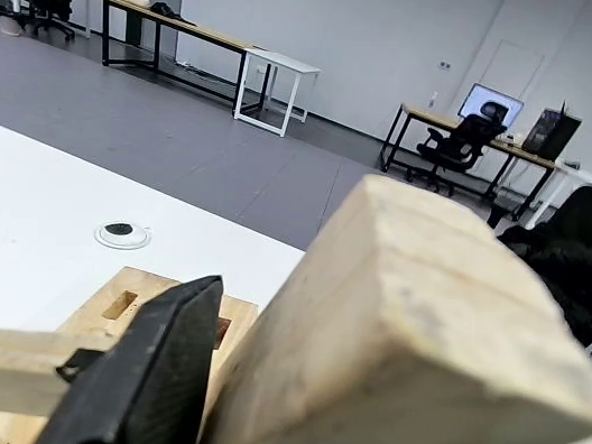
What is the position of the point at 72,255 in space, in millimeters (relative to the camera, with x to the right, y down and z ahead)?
(-205, 31, 317)

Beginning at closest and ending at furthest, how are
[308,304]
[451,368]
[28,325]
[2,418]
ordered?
[451,368] < [308,304] < [2,418] < [28,325]

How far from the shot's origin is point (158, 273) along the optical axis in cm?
32.6

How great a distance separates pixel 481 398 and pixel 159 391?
48 mm

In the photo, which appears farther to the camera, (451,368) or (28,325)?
(28,325)

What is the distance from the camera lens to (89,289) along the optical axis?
28.7 cm

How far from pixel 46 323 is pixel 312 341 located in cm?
28.0

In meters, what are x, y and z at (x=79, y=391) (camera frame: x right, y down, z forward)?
(-0.034, 0.027, 0.053)

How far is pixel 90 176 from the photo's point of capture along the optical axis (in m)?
0.43

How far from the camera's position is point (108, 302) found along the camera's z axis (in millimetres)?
251

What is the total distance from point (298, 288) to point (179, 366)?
0.03 m

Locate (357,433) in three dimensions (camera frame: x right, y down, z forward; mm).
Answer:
(8, 29, 45)

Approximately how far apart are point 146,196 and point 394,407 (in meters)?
0.44

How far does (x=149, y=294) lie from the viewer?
26.5 centimetres

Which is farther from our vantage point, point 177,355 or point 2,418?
point 2,418

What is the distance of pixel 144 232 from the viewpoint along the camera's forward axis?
1.216 ft

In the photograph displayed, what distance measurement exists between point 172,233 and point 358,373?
1.221ft

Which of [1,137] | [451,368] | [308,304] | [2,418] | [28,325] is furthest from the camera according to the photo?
[1,137]

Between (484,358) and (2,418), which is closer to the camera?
(484,358)

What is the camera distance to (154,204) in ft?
1.37

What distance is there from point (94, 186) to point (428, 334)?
18.05 inches

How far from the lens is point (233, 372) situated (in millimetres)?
73

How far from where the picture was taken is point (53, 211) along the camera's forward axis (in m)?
0.36
